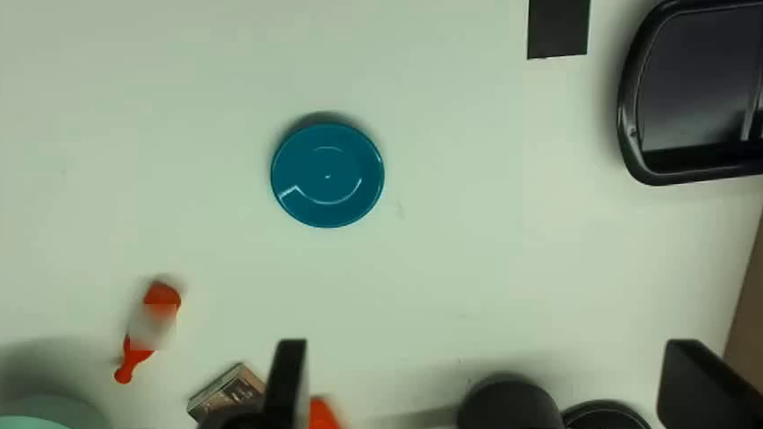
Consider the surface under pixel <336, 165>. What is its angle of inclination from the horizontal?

About 1 deg

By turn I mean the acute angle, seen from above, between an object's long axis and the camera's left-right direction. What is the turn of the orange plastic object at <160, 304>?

About 57 deg

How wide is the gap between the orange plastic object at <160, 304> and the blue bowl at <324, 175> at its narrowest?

About 5.3 inches

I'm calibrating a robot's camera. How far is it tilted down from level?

About 67 deg

